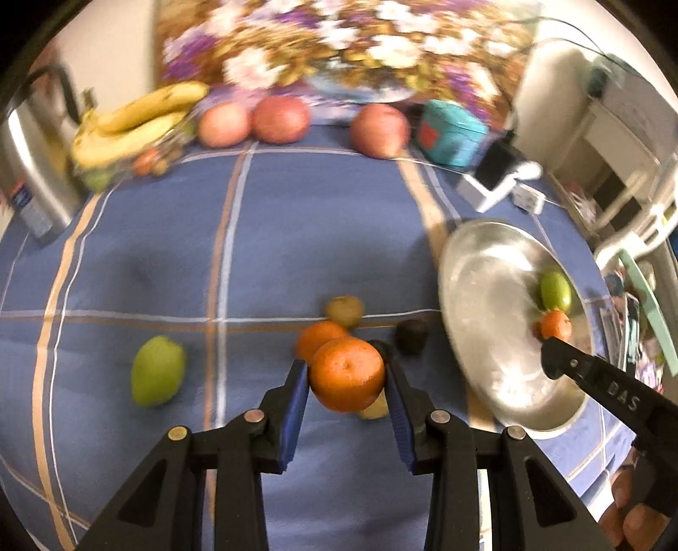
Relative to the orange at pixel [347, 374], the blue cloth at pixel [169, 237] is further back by 4 inches.
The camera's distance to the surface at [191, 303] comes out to 7 inches.
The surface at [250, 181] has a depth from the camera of 10 inches.
